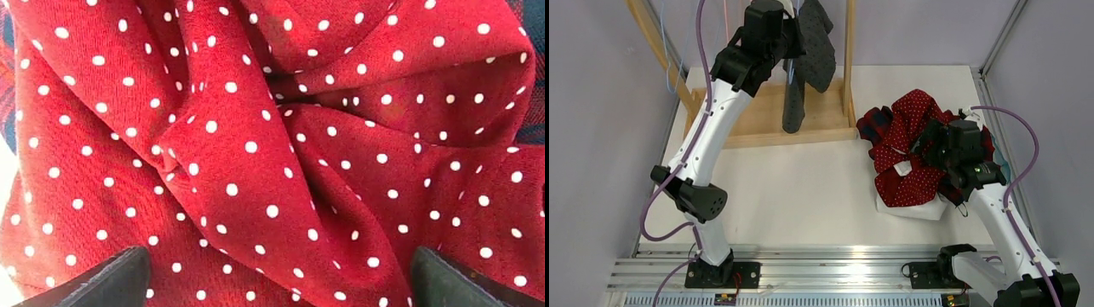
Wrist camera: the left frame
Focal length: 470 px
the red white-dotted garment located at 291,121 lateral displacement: 0.4 cm right.
